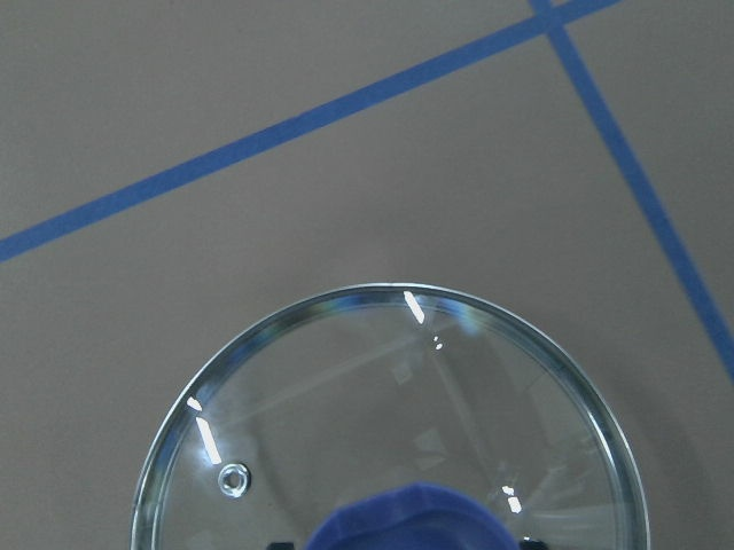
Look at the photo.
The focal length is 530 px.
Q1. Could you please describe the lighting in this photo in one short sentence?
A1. The lighting is rather dim, with a few small bright reflections.

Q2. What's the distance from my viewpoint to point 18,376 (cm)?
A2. 24.0cm.

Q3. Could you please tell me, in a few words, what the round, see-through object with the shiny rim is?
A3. A glass lid

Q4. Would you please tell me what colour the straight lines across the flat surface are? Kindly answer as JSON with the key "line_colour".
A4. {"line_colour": "blue"}

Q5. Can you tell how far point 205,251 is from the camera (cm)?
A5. 24.8cm.

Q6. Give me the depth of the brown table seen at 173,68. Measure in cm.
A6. 25.7cm.

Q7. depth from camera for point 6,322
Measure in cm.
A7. 24.3cm.

